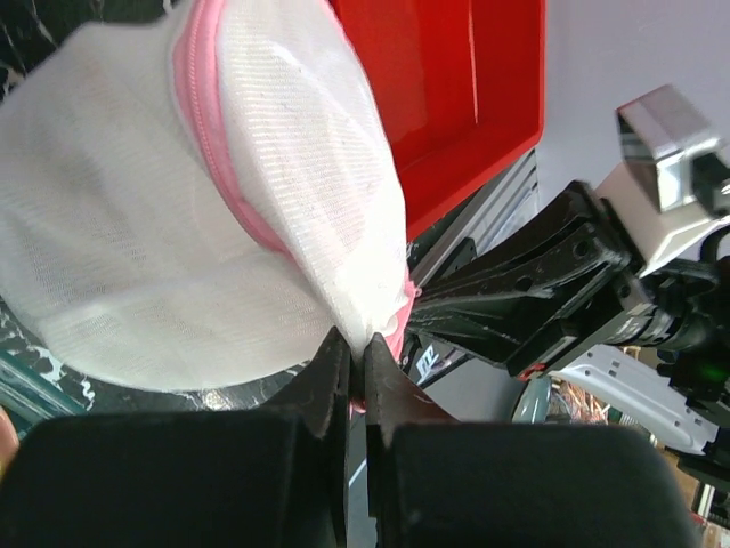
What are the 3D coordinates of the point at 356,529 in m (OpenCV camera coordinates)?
(-0.012, 0.304, 0.534)

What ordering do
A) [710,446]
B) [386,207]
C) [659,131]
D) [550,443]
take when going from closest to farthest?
[550,443]
[386,207]
[659,131]
[710,446]

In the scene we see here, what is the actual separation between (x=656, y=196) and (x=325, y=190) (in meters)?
0.155

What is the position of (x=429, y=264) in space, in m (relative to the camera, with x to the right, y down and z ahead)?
(0.075, -0.017, 0.536)

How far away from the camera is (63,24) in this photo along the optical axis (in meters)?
0.222

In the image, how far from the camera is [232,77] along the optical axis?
115 millimetres

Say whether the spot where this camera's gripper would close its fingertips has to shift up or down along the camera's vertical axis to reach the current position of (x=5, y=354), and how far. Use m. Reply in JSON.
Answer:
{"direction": "down", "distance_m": 0.021}

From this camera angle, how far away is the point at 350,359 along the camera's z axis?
12.6 centimetres

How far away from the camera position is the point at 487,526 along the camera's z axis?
0.030m

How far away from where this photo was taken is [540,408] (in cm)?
92.7

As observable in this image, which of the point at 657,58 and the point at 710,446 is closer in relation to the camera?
the point at 710,446

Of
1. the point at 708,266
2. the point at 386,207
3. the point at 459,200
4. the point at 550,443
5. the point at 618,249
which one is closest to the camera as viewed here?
the point at 550,443

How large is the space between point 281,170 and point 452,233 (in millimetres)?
456

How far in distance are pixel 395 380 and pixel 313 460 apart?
51 millimetres

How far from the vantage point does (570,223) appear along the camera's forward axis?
22.5 centimetres

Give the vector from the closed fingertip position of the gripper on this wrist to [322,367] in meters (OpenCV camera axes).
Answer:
(-0.009, 0.002, -0.044)

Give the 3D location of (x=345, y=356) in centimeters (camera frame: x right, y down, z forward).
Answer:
(-0.6, 2.1, 11.9)

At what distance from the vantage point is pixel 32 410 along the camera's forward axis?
0.249 m

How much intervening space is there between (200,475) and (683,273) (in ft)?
0.941

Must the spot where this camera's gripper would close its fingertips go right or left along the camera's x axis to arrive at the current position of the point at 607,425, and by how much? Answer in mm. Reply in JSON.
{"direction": "right", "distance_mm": 21}

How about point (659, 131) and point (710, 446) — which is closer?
point (659, 131)

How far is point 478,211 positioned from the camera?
1.938 ft

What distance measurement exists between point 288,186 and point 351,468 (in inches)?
17.43

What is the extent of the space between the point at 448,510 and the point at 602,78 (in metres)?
0.652

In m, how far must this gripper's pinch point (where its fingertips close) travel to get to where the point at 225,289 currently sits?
0.055

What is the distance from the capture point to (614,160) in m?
0.618

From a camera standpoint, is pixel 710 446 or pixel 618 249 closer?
pixel 618 249
